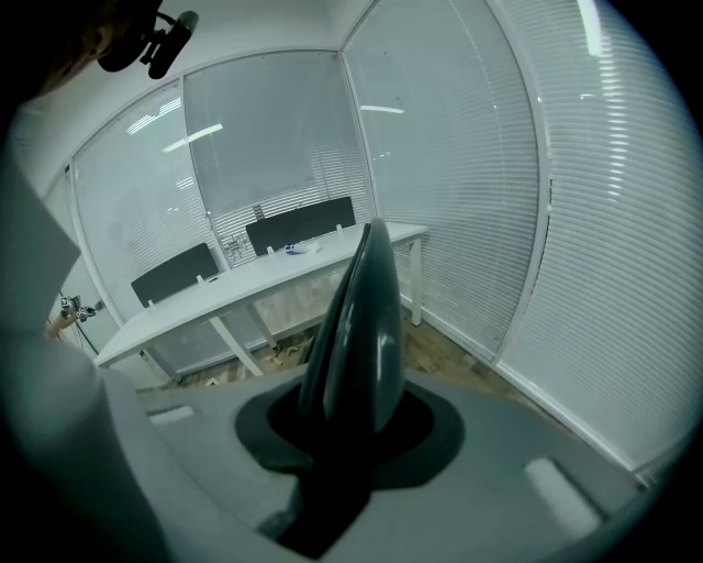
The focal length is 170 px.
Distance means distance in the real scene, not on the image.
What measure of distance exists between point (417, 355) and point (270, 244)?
4.209 feet

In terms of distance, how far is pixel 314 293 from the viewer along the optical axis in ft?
4.802

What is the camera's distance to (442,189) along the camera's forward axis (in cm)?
75.0

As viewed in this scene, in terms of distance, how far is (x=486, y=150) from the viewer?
45.8cm

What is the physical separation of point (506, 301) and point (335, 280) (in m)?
1.274

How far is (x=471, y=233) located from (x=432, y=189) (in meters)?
0.331

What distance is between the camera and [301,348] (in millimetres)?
1292

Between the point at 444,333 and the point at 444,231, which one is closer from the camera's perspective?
the point at 444,231

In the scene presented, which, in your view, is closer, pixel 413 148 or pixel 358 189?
pixel 413 148

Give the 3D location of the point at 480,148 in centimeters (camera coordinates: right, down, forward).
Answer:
(52.7, -55.2, 47.5)

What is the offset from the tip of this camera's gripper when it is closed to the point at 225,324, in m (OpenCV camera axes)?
(-0.595, 0.151, 0.543)

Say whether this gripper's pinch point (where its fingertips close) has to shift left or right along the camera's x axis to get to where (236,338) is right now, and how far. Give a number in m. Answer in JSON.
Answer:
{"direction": "left", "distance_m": 0.576}

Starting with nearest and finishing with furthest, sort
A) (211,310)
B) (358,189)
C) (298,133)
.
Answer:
(211,310) < (298,133) < (358,189)

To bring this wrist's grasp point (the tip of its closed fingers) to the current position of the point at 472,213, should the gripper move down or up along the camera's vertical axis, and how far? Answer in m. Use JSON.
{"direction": "up", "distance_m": 0.374}

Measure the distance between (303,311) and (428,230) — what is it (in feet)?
4.008

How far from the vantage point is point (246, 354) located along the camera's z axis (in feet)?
2.406

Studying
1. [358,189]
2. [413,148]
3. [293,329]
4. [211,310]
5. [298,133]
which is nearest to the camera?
[211,310]

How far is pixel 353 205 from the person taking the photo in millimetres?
1293

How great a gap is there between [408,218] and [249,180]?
1.134 m

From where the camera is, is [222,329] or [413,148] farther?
[413,148]

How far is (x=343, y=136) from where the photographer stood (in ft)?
3.480

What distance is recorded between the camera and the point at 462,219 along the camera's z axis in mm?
718

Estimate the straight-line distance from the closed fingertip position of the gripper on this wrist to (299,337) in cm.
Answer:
147.0

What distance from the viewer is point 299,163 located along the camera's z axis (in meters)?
1.015

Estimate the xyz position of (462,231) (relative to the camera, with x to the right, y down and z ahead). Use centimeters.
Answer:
(56.2, -25.8, 74.4)

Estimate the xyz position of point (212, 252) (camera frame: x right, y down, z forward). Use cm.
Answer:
(-101.0, -20.8, 96.1)

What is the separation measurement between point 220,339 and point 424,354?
1.662 meters
